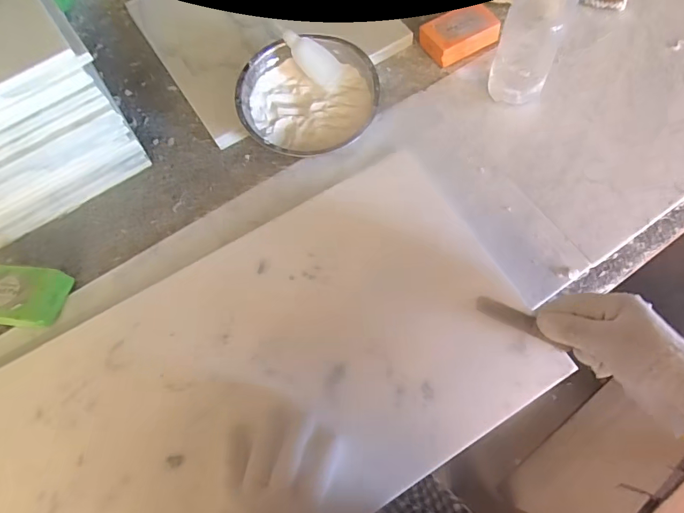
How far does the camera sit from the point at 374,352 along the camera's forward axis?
420mm

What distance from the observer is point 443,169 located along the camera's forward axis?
49.7cm

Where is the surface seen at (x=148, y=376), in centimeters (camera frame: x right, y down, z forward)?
(-18.8, 11.8, 43.6)

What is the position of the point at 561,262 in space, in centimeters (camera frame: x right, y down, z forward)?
(23.9, 0.7, 44.9)

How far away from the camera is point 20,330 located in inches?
18.54

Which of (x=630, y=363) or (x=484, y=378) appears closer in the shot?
(x=630, y=363)

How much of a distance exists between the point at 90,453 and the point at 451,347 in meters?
0.353

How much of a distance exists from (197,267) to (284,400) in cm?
17.8

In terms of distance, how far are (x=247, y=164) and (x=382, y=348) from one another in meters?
0.287

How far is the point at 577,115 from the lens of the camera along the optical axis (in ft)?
1.665

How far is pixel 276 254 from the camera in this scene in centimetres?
47.4

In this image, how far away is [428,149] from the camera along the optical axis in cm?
51.0

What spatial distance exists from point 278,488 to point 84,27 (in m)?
0.687

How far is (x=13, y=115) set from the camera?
0.436 meters

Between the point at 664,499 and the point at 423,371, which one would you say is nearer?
the point at 423,371

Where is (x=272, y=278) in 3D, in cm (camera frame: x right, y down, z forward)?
(-7.2, 2.3, 46.3)

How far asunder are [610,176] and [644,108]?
117 millimetres

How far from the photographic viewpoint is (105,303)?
0.481 meters

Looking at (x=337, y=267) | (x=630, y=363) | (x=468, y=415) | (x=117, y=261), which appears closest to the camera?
(x=630, y=363)

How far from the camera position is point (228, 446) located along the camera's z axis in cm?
39.7

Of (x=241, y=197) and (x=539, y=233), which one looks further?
(x=241, y=197)

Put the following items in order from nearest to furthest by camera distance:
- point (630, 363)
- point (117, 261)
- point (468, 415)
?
point (630, 363) < point (468, 415) < point (117, 261)

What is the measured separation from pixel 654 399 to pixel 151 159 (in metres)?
0.582
